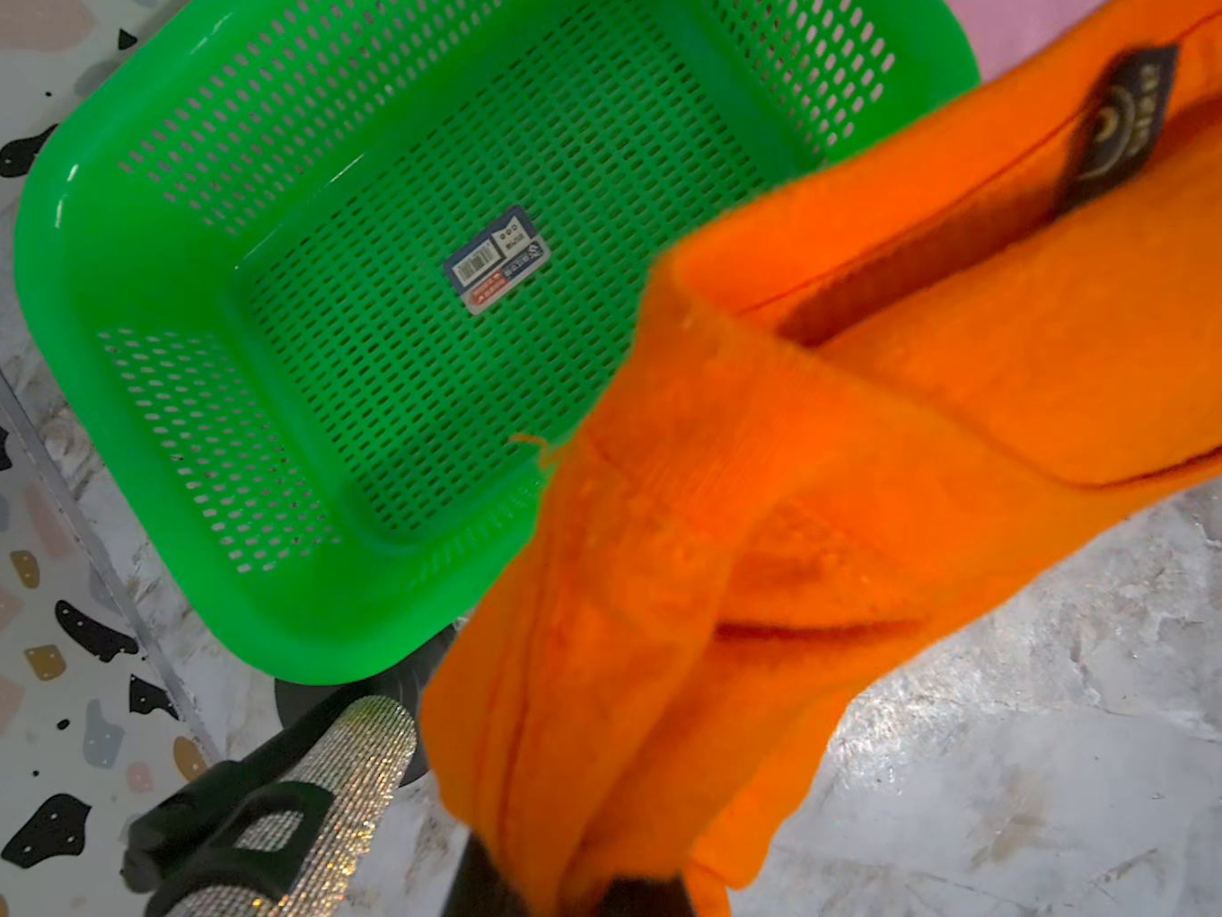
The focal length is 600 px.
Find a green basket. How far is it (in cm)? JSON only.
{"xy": [601, 59], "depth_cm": 32.9}
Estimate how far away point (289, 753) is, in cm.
24.1
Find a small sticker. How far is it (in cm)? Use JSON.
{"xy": [505, 254], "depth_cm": 33.5}
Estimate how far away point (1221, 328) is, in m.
0.081
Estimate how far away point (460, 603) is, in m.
0.254
